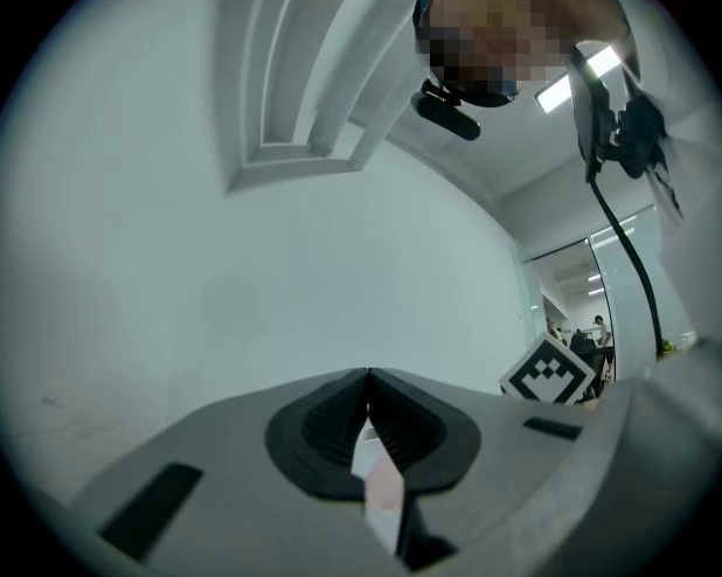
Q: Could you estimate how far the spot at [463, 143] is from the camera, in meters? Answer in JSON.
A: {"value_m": 1.597}
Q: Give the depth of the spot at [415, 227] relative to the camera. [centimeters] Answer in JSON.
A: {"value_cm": 88.8}
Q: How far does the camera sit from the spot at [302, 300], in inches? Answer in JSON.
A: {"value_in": 21.8}
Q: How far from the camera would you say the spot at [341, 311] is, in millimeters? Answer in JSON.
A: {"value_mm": 602}
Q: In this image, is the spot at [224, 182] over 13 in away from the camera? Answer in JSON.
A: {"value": true}
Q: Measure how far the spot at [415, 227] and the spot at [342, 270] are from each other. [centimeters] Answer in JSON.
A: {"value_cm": 50.7}
